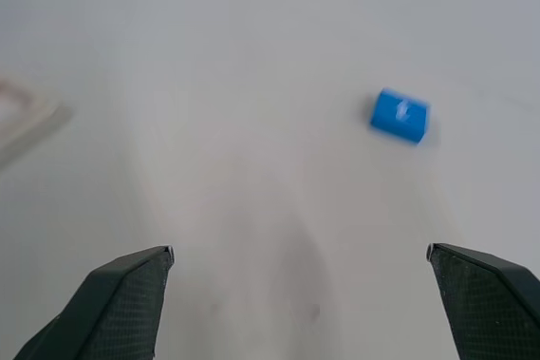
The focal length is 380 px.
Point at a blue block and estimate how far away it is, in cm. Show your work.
Pixel: (400, 114)
Opposite edges: (375, 106), (426, 125)
Size in the image = √((426 − 375)² + (125 − 106)²) = 54 px
Real size ≈ 2.9 cm
Depth = focal length × real size ÷ size in the image = 380 × 2.9 ÷ 54 = 20.4 cm
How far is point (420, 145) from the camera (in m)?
0.201
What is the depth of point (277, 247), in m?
0.157
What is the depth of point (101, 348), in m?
0.063
